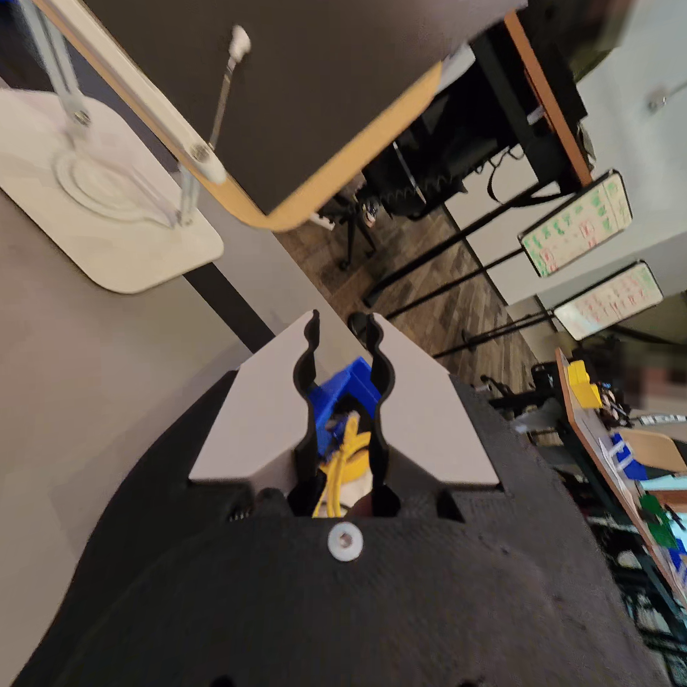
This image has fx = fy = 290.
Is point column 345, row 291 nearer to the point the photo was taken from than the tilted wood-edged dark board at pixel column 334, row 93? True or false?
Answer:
false
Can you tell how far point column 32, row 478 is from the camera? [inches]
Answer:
8.5 inches
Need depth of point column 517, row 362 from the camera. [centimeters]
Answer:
395.3 centimeters
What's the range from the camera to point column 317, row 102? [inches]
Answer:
9.2 inches
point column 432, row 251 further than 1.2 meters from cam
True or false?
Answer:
true
